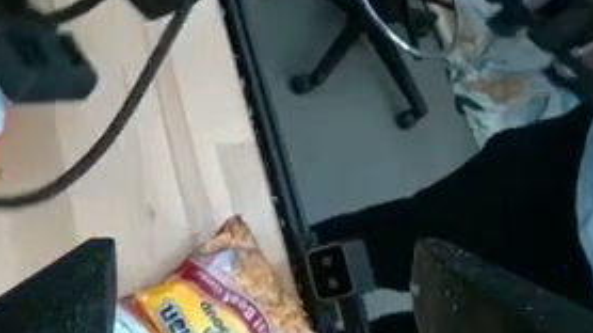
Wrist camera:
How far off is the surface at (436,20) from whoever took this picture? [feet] The surface at (436,20) sits about 7.9 feet away.
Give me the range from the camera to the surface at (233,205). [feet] Approximately 1.9 feet.
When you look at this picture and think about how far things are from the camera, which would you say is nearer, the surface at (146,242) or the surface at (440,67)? Closer: the surface at (146,242)
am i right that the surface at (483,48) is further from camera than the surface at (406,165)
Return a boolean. True
